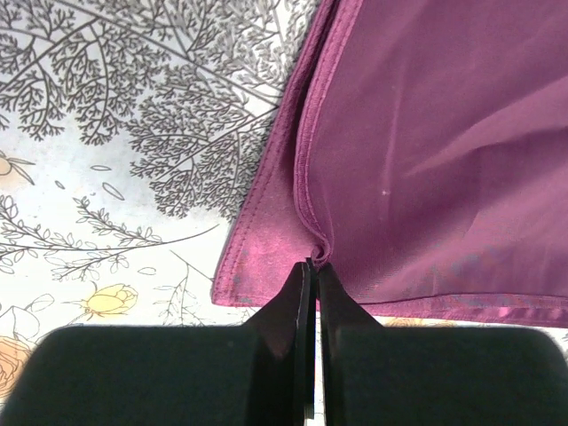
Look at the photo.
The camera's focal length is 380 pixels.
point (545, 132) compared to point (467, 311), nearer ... point (545, 132)
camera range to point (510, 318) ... 27.4 centimeters
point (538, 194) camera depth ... 20.8 centimeters
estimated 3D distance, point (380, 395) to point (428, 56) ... 15.1 centimeters
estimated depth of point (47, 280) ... 15.4 centimeters
